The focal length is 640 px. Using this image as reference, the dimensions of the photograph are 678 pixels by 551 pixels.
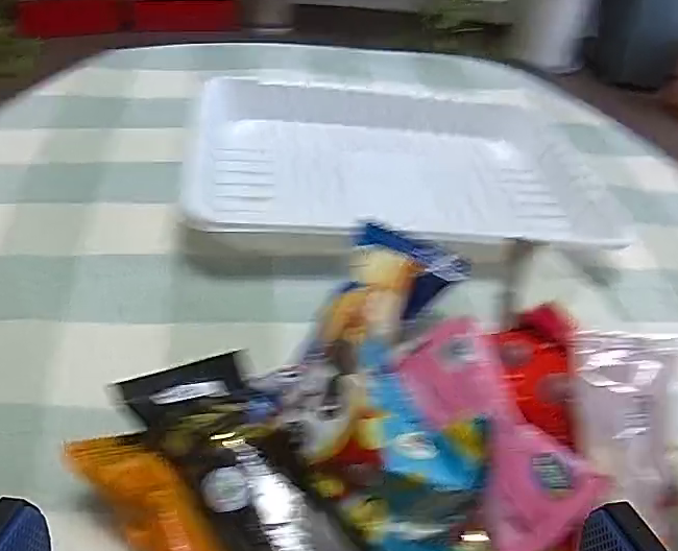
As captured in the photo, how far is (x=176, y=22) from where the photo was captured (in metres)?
2.110

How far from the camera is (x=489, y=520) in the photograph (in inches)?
9.36

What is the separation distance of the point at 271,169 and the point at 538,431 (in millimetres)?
313

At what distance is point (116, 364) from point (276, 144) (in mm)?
276

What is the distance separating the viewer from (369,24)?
230.9 cm

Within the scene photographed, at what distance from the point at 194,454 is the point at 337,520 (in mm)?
63

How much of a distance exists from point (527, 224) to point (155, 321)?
0.929 ft

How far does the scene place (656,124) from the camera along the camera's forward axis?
211.4 centimetres

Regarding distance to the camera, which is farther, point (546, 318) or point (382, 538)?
point (546, 318)

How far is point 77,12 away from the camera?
200.3cm

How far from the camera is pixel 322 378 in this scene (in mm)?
275

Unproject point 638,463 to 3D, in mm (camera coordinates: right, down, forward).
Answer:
(134, 81, 257)

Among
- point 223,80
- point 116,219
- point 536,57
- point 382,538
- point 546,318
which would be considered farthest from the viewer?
point 536,57

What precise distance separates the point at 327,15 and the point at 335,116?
196.9 centimetres

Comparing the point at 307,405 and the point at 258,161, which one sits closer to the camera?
the point at 307,405

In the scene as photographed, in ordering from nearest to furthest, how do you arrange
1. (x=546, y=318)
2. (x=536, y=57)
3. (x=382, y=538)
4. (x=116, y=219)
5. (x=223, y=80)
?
(x=382, y=538), (x=546, y=318), (x=116, y=219), (x=223, y=80), (x=536, y=57)

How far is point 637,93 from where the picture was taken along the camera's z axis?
2.321 meters

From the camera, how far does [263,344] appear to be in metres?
0.340

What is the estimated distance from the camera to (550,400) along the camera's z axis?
0.918ft

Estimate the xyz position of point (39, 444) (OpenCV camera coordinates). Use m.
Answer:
(-0.138, 0.076, 0.268)

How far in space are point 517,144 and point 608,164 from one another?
0.102 m

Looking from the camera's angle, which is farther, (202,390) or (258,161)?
(258,161)

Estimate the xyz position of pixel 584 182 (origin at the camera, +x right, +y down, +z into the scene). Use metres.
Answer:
(0.187, -0.073, 0.468)
